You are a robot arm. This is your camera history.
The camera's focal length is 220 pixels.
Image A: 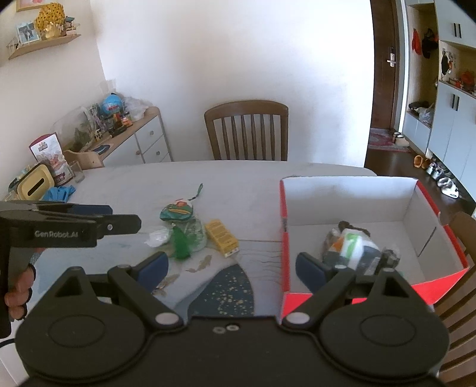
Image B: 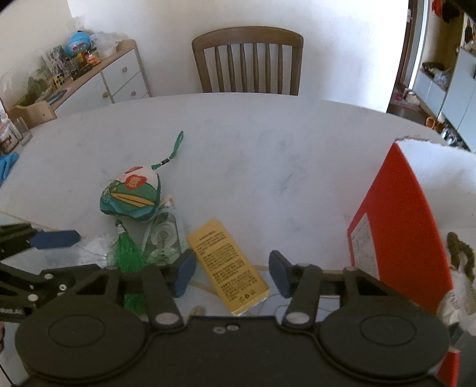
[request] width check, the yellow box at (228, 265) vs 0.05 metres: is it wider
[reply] no
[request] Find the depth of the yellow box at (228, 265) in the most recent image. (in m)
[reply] 0.156
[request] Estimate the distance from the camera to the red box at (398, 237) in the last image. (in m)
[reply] 0.103
